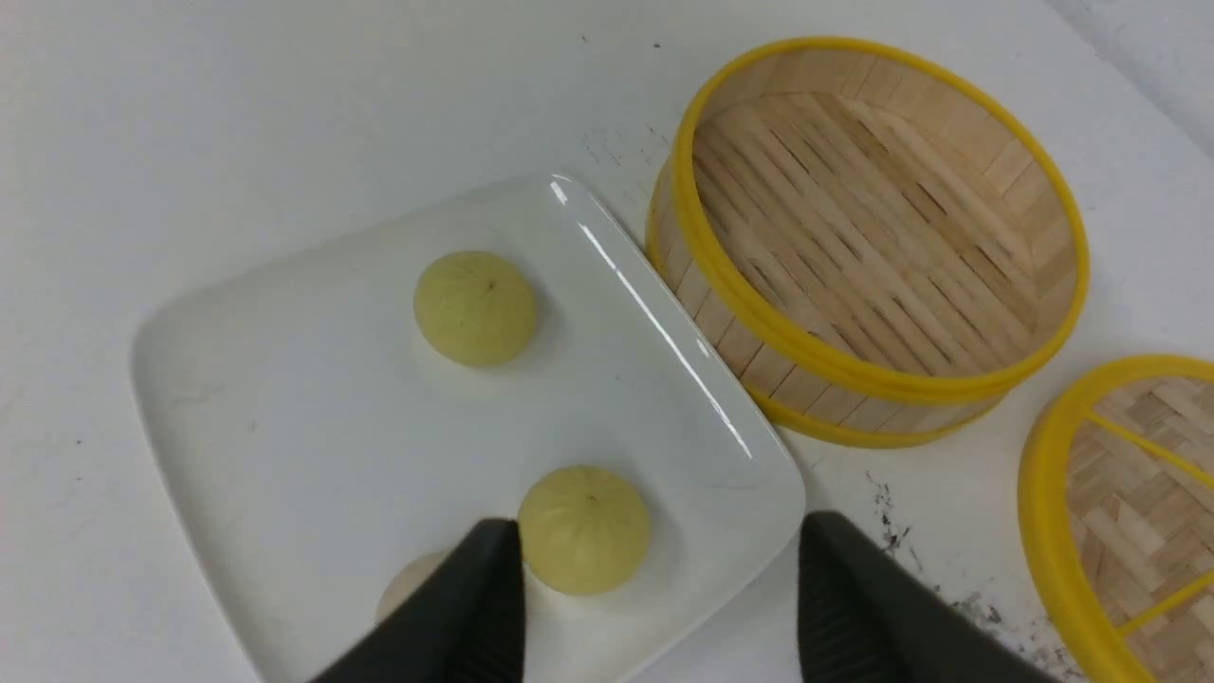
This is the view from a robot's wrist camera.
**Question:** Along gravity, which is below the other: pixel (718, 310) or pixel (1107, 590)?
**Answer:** It's pixel (1107, 590).

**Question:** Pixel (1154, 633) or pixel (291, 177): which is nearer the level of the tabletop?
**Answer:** Pixel (291, 177) is lower.

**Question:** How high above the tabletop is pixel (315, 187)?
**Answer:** Its height is 0.0 centimetres.

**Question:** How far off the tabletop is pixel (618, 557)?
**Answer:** It's 3.4 centimetres up.

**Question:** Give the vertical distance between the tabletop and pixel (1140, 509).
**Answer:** It's 2.7 centimetres up.

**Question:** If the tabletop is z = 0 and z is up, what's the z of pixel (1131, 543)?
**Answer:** Its height is 2.5 centimetres.

